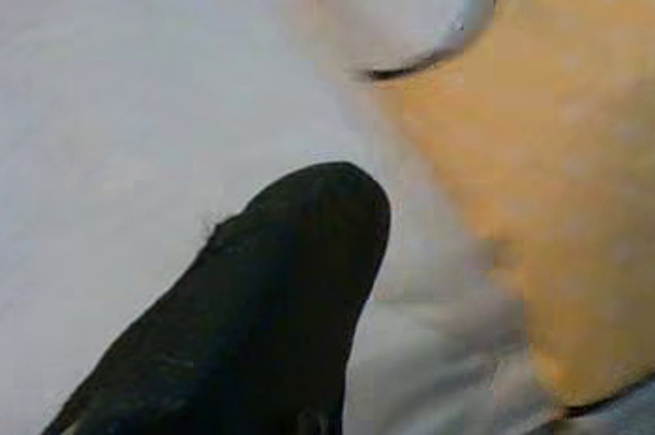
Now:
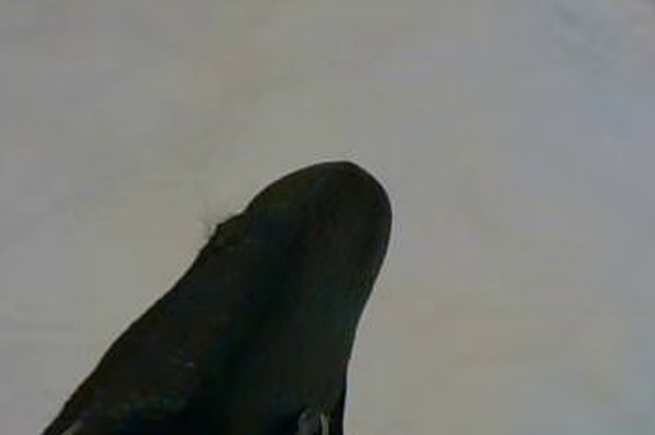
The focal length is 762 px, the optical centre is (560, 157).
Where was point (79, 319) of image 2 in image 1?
out of view
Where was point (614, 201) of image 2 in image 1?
[179, 110]
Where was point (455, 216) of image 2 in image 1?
[44, 155]
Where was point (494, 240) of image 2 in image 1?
[77, 164]
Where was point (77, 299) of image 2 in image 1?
out of view
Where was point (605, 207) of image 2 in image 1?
[171, 116]
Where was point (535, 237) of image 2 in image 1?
[112, 152]
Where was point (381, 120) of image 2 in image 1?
out of view
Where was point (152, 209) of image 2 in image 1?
out of view
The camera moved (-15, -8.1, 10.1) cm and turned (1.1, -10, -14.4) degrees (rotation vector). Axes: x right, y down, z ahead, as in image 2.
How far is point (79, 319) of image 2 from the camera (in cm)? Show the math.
Match in image 1: out of view, so can't triangulate
Depth ≈ 33.0 cm
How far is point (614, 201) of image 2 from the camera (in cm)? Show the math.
Match in image 1: (179, 110)
Lens distortion: small
With the camera's turn undone = (179, 110) rotated by (-1.1, 10, 14.4) degrees = (352, 56)
Parallax in x = 352 − 614 = -262 px
Pixels from centre = 352 − 560 = -208 px
Depth = (focal length × move right − pixels from centre × move ahead) / parallax = (762 × (-15) − (-208) × 10.1) / (-262) = (-11430 − (-2100.8)) / (-262) = -9329.2 / (-262) = 35.6 cm
